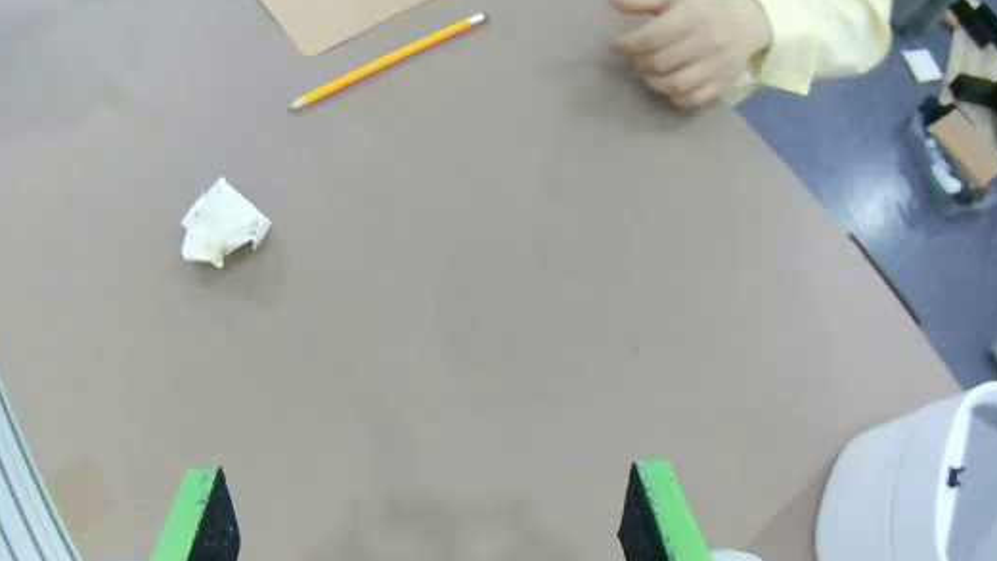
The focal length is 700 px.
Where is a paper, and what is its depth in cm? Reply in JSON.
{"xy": [221, 223], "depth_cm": 47.1}
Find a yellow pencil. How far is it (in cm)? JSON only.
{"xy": [464, 25], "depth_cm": 54.4}
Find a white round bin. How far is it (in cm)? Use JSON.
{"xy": [934, 514], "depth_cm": 28.4}
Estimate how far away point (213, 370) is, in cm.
44.4
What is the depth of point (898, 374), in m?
0.450
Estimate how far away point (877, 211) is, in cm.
153.6
